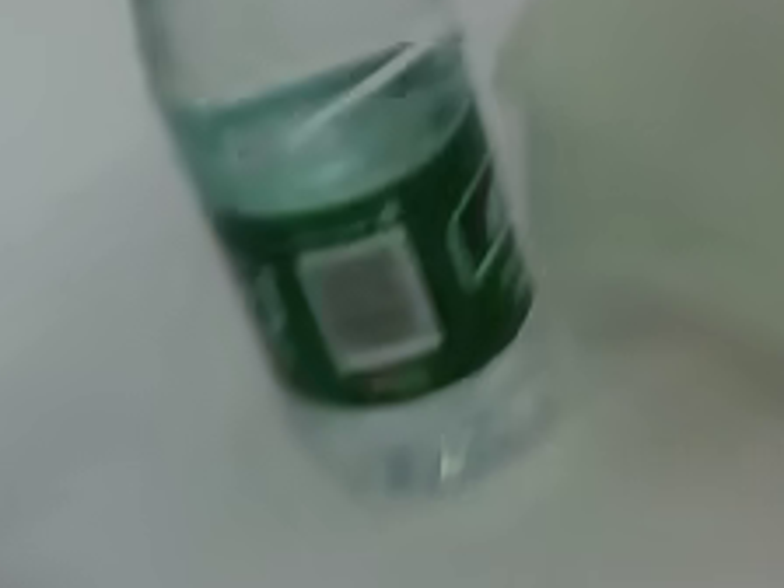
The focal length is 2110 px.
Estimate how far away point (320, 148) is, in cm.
39.1
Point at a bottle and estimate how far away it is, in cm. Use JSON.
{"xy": [292, 12], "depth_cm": 37.9}
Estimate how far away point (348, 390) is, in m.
0.429
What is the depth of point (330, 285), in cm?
40.8
